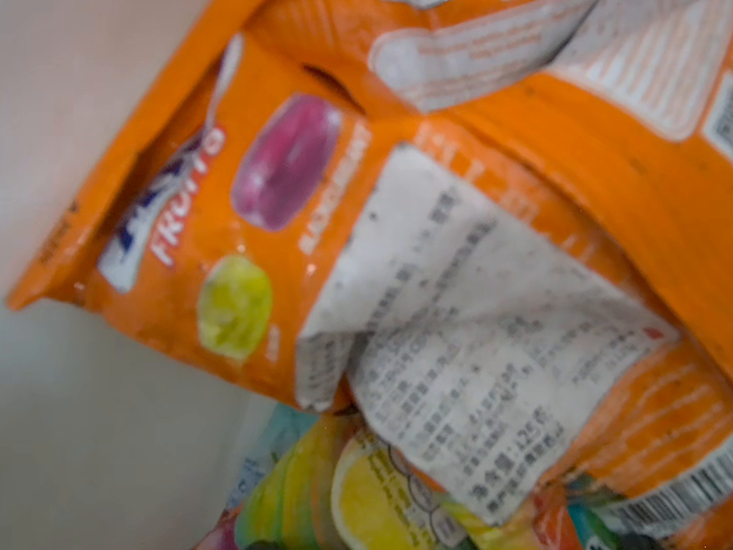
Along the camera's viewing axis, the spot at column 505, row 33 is 7 centimeters out.
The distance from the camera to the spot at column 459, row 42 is 7 centimeters.
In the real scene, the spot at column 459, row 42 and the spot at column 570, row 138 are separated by 3 centimeters, point to point.
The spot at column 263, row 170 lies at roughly 7 centimeters from the camera.
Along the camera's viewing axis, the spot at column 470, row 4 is 7 centimeters out.
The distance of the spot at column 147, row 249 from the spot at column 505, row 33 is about 7 centimeters.
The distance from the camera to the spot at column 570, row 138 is 6 centimeters.
